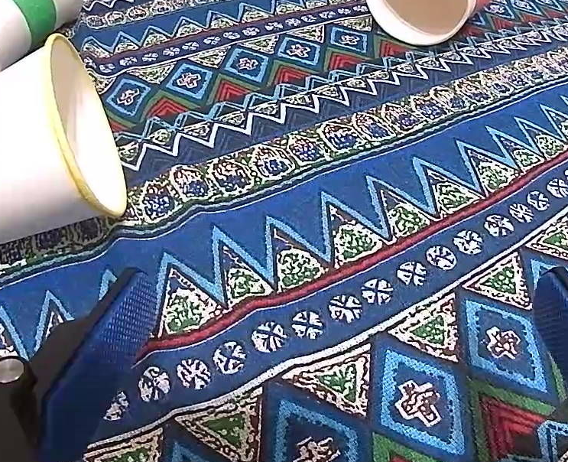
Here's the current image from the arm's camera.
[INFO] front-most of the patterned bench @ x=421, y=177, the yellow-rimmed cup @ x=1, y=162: the yellow-rimmed cup
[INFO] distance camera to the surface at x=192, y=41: 292 mm
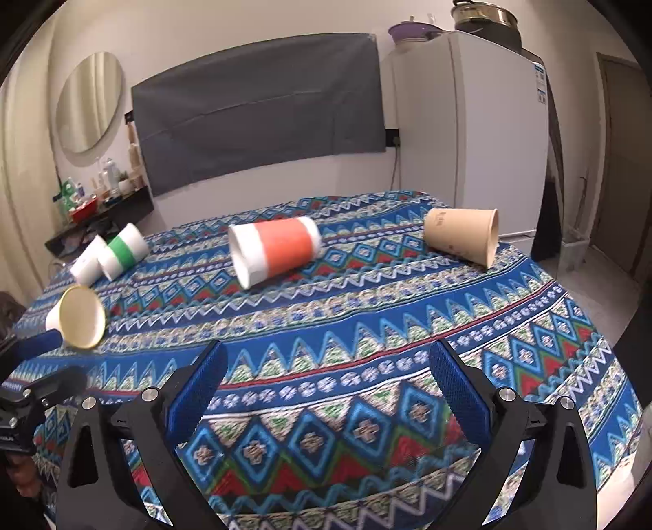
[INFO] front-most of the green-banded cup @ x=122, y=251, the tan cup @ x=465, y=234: the tan cup
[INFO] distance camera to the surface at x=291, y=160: 1035 mm
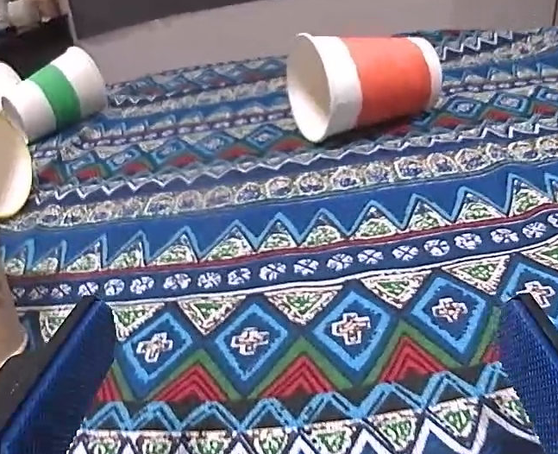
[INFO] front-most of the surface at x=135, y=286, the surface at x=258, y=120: the surface at x=135, y=286
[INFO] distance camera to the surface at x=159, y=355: 195 mm
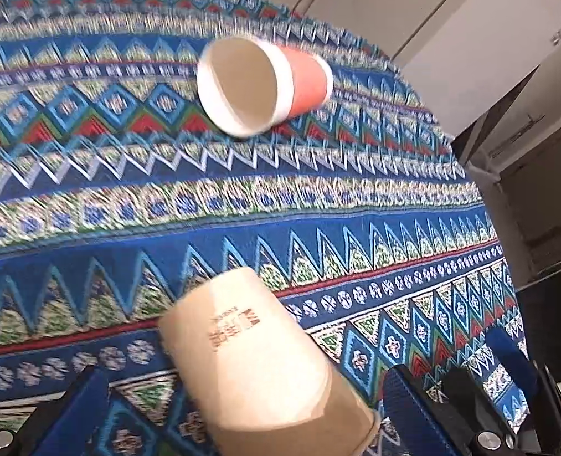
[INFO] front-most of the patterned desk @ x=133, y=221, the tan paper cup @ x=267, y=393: the tan paper cup
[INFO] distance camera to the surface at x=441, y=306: 268 mm
